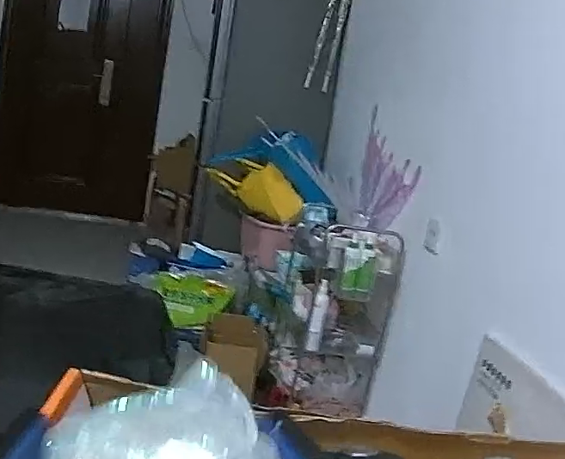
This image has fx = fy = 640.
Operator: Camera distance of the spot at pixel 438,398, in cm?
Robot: 153.6 centimetres
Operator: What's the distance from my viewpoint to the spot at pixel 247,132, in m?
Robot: 2.795 metres
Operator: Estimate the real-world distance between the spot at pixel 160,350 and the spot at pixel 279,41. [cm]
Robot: 204.2 centimetres
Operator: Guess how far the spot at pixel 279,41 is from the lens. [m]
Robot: 2.746 metres
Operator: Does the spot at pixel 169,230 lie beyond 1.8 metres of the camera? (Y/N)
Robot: Y
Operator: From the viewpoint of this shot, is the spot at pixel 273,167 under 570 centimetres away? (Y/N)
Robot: Y
